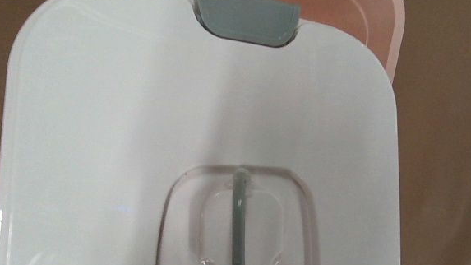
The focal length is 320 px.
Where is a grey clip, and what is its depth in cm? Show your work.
Location: (234, 15)
Edges: (197, 5), (295, 29)
Size in pixels = √((295 − 197)² + (29 − 5)²) = 101 px
Real size ≈ 6.3 cm
Depth = focal length × real size ÷ size in pixels = 320 × 6.3 ÷ 101 = 20.0 cm
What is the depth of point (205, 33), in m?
0.19
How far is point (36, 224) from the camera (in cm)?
15.0
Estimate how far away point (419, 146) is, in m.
0.51
